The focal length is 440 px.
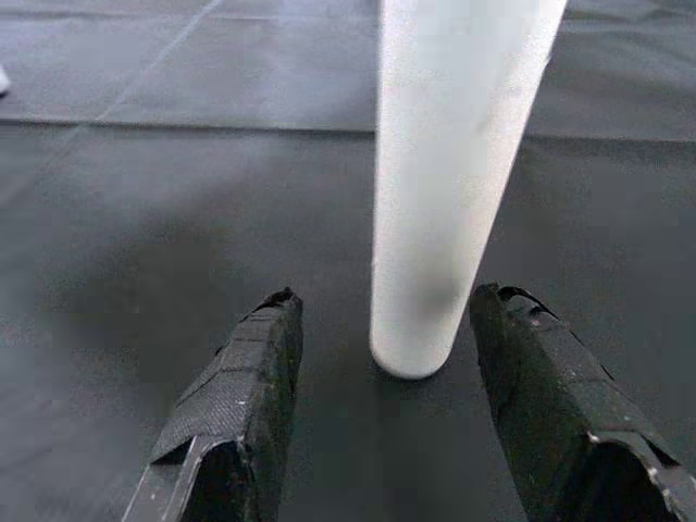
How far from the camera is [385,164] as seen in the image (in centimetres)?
9.8

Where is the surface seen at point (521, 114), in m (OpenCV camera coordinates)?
(0.034, -0.028, 0.085)

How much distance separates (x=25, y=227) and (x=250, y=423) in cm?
18.9

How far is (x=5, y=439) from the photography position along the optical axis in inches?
4.92

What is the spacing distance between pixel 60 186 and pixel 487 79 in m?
0.216

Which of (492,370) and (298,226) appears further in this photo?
(298,226)

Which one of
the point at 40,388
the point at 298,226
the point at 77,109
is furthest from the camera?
the point at 77,109

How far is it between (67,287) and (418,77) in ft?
0.509

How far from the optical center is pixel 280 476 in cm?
7.3

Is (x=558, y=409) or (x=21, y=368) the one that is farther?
(x=21, y=368)

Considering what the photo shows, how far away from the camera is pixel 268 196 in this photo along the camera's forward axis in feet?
0.670

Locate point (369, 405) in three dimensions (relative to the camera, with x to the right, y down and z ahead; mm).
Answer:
(6, 42, 126)

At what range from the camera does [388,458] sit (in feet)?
0.363

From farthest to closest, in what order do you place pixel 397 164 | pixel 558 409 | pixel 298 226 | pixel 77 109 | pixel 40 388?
pixel 77 109 → pixel 298 226 → pixel 40 388 → pixel 397 164 → pixel 558 409

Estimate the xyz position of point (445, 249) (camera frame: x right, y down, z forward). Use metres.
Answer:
(0.023, -0.002, 0.100)

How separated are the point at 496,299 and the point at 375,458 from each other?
0.171 feet

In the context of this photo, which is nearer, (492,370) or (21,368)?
(492,370)

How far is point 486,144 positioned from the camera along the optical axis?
8.6 centimetres

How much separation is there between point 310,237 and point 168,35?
10.75 inches

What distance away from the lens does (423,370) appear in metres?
0.131

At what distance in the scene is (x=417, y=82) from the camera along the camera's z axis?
0.264 ft

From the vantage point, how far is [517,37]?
73mm
